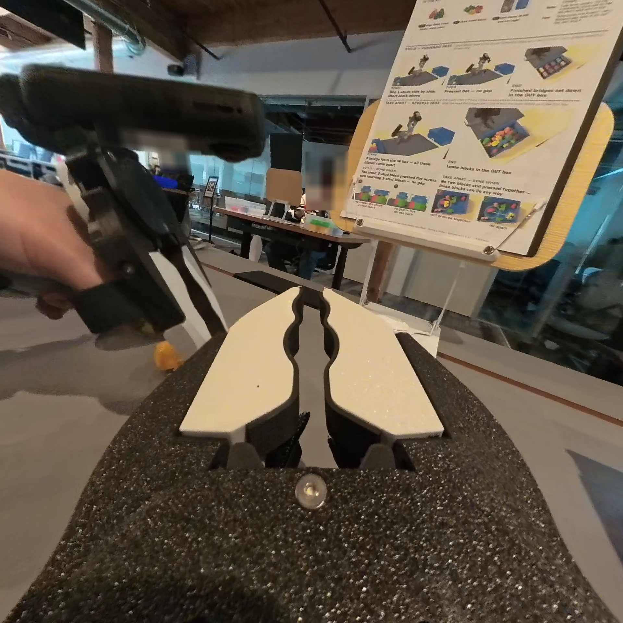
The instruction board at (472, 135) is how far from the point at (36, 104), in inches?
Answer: Approximately 18.9 in
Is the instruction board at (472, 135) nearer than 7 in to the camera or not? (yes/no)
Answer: No
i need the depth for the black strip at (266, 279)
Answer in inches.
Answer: Approximately 24.0 in
